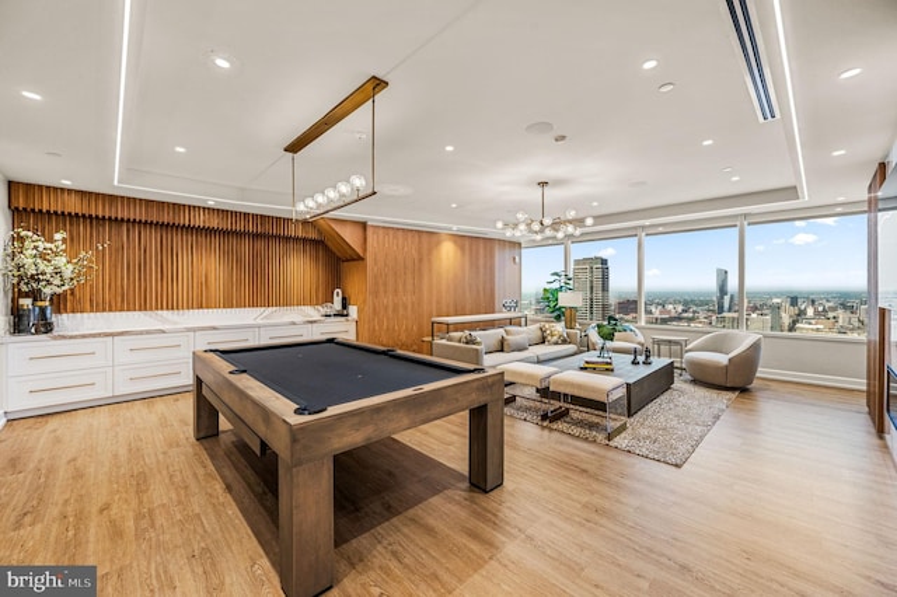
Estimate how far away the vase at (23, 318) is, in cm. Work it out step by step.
Opposite edges: (24, 297), (21, 334)
True size ≈ 41.6 cm
Size in the image = sqrt((24 - 21)^2 + (334 - 297)^2) = 37 px
Focal length ≈ 380 px
Distance from the camera = focal length * true size / size in the image = 380 * 41.6 / 37 = 427.2 cm
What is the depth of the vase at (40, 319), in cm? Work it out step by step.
Opposite edges: (42, 300), (42, 334)
True size ≈ 38.8 cm
Size in the image = 334 - 300 = 34 px
Distance from the camera = focal length * true size / size in the image = 380 * 38.8 / 34 = 433.6 cm
